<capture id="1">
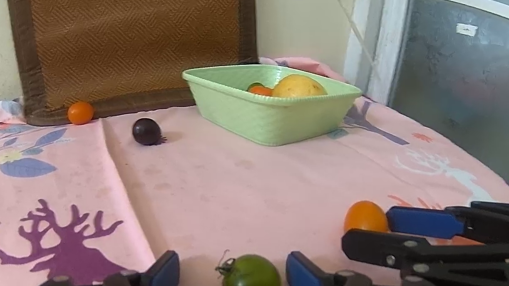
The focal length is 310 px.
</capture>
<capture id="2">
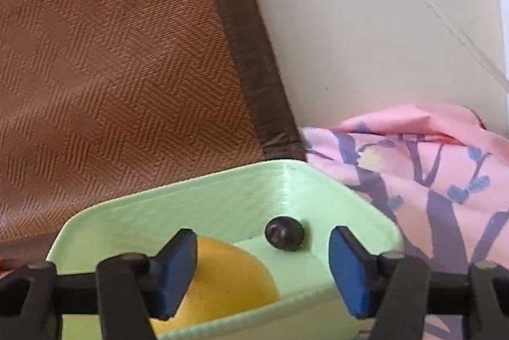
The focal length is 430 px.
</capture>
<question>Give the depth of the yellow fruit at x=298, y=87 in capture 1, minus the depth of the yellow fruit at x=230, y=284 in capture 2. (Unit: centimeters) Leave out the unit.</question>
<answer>14.2</answer>
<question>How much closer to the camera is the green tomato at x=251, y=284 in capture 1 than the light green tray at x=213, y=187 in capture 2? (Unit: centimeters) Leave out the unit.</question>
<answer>17.0</answer>
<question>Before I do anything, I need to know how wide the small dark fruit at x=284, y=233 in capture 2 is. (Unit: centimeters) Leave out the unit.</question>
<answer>2.8</answer>
